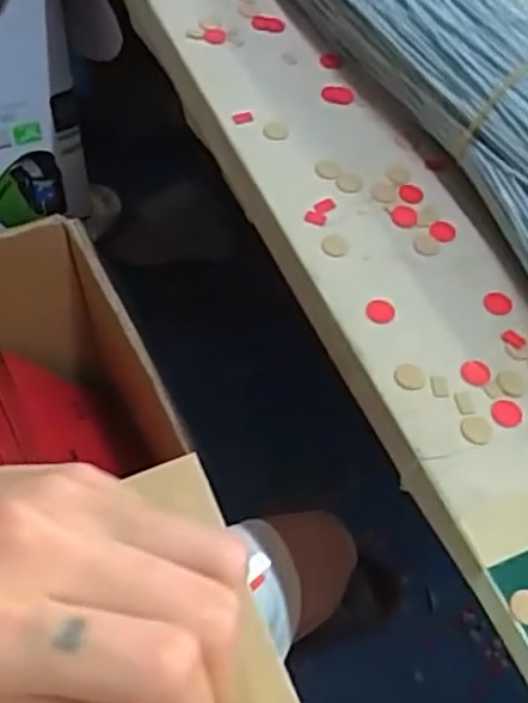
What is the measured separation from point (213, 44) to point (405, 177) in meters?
0.155

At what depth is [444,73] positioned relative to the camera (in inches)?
15.25

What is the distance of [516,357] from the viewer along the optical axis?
0.346 meters

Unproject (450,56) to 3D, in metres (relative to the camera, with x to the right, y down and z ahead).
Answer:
(0.097, -0.151, 0.388)

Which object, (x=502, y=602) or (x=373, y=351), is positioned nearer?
(x=502, y=602)

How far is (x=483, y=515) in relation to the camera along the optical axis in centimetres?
30.0

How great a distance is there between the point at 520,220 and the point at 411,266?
57mm

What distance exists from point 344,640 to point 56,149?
73.5 centimetres

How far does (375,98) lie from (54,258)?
1.496 ft

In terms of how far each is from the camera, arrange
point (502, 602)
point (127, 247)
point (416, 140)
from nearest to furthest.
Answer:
point (502, 602) < point (416, 140) < point (127, 247)

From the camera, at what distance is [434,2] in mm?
400

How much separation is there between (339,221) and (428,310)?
6.9 cm

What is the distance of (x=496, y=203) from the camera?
1.232 feet

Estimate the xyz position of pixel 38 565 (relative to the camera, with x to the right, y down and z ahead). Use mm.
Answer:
(-49, 47, 158)

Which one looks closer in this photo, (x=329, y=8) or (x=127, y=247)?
(x=329, y=8)

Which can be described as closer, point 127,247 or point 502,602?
point 502,602

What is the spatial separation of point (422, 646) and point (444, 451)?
0.781m

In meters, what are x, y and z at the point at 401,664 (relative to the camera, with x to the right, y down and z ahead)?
(0.189, 0.428, 0.975)

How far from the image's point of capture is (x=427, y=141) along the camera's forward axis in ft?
1.391

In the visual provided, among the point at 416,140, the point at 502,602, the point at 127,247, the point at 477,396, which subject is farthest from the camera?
the point at 127,247

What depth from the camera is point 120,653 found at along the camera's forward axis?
14.7cm

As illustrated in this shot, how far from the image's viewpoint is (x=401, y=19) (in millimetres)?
413

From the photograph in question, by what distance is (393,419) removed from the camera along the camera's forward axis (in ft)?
1.065
